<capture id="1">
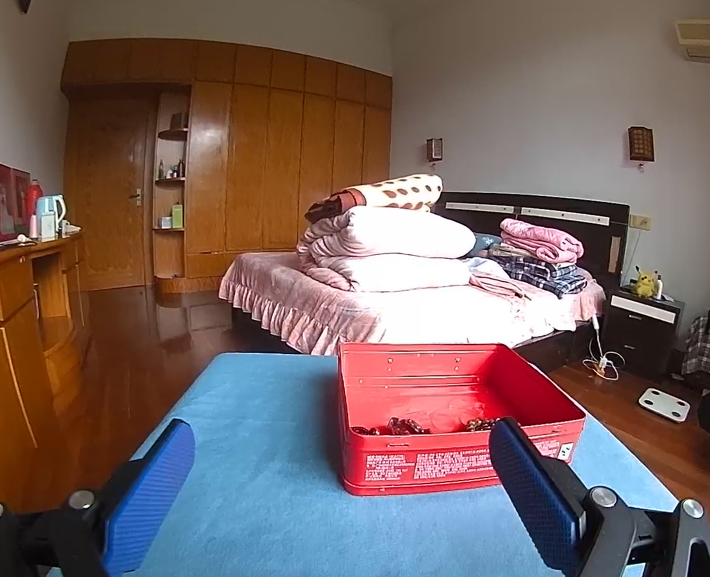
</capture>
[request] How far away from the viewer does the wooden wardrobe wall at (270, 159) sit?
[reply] ~3.43 metres
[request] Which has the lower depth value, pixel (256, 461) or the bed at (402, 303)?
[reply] Pixel (256, 461)
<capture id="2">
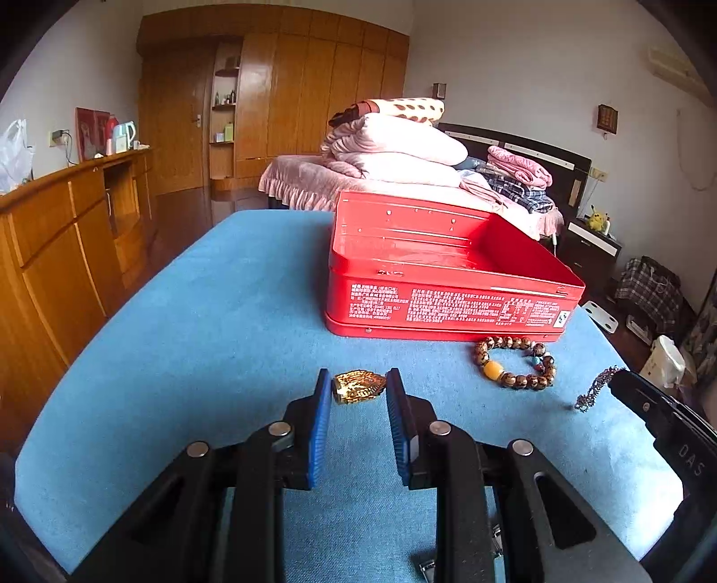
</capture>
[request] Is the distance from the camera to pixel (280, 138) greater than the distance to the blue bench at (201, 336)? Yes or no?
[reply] Yes
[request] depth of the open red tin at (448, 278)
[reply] ~0.19 metres
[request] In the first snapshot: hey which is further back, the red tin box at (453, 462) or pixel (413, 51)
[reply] Pixel (413, 51)
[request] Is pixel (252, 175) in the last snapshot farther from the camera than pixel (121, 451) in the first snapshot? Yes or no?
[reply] Yes
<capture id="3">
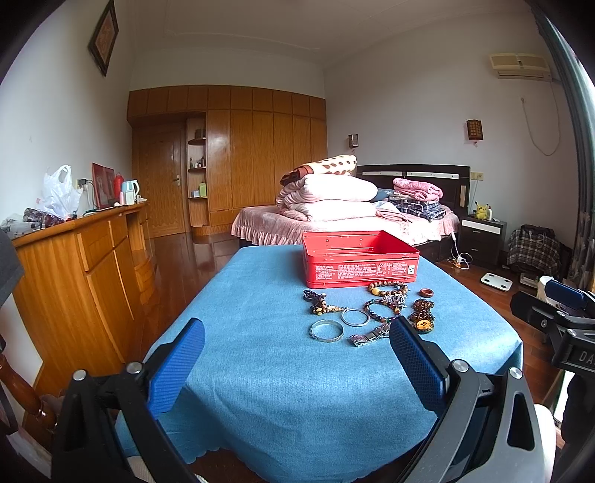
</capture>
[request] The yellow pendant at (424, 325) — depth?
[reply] ~0.29 metres
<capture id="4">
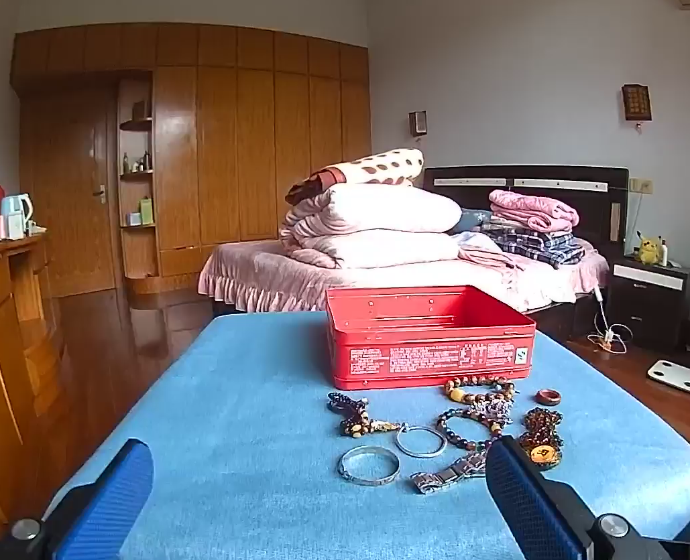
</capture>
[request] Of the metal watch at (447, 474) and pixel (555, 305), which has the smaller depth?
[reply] The metal watch at (447, 474)
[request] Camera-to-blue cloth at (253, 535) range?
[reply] ~0.22 metres
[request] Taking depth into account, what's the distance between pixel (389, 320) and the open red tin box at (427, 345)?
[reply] ~0.22 metres
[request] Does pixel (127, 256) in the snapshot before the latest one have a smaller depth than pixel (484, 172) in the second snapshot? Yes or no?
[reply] Yes
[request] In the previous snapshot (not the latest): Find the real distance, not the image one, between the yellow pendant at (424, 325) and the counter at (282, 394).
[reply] ~0.23 metres
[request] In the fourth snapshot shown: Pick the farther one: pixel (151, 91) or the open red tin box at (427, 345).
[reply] Pixel (151, 91)
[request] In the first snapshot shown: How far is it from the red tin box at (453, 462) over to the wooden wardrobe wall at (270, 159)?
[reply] ~3.58 metres
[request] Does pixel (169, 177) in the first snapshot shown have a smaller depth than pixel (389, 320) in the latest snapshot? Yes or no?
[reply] No
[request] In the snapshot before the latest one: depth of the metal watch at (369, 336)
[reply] ~0.29 metres
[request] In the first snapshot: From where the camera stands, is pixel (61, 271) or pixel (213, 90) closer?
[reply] Pixel (61, 271)
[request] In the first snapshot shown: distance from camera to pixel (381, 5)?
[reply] ~3.40 metres
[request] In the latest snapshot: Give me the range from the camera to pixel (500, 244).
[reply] ~2.11 metres
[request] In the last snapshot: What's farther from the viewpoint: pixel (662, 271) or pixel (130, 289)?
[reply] Pixel (130, 289)
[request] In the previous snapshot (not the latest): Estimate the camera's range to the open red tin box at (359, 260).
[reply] ~0.43 metres
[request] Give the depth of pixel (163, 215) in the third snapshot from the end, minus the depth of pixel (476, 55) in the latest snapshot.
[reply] -0.92 metres
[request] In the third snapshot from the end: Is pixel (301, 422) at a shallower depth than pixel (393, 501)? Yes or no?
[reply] Yes
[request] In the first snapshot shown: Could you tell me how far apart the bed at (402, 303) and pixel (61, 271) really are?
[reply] ~1.63 metres
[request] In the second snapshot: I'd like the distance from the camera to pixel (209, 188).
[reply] ~2.98 metres
